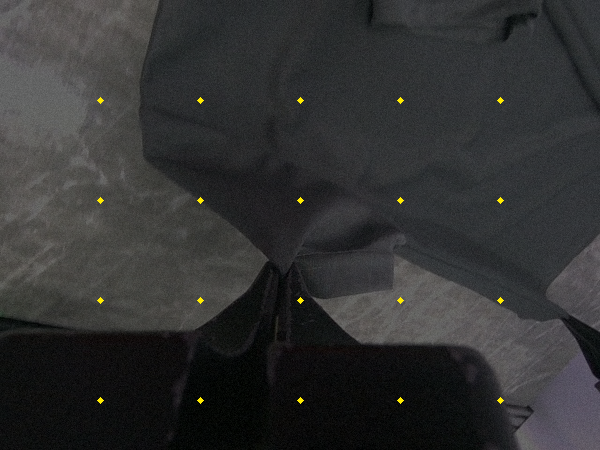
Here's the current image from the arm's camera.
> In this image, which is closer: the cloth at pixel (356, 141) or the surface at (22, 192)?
the surface at (22, 192)
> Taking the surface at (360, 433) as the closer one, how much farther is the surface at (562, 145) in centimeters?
35.2 cm
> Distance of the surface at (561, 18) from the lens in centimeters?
29.8 cm
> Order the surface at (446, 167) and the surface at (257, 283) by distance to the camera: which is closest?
the surface at (257, 283)
